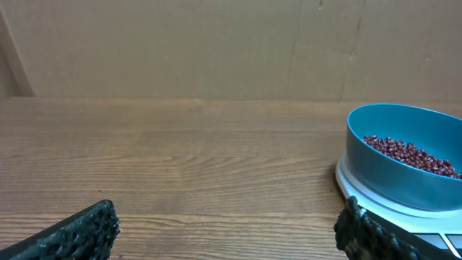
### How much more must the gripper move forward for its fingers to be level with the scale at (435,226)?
Approx. 11.4 centimeters

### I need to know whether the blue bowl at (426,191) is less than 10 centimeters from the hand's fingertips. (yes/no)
No

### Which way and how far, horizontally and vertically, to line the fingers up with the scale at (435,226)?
Right by 22.6 centimeters, down by 13.6 centimeters

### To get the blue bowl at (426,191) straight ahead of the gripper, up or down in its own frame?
Down

